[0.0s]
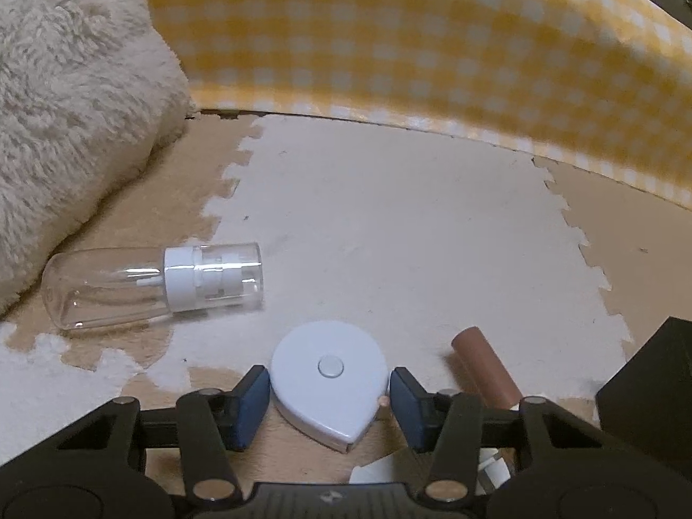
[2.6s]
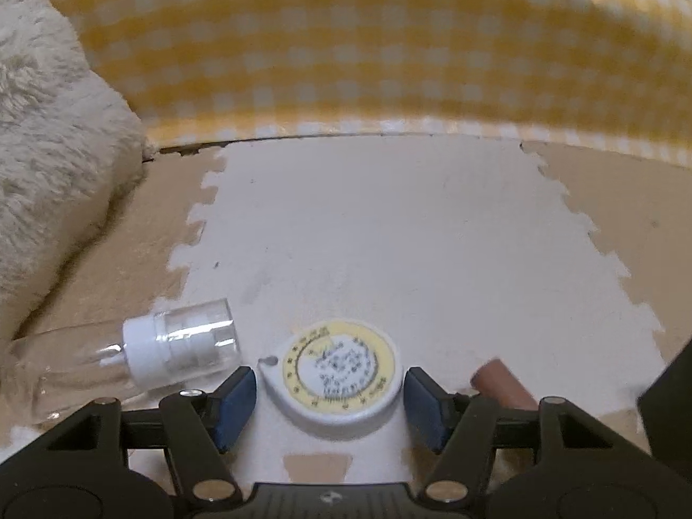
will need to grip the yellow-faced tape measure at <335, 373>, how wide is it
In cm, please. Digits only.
4.7
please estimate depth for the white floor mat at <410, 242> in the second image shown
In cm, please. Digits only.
23.3
